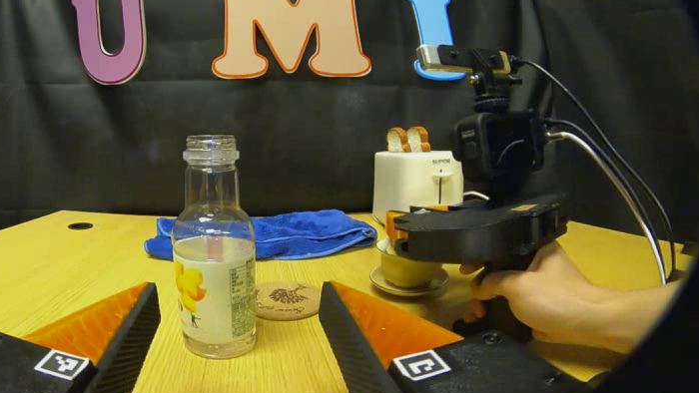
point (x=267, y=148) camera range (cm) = 63.2
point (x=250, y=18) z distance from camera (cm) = 54.0
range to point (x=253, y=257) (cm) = 21.8
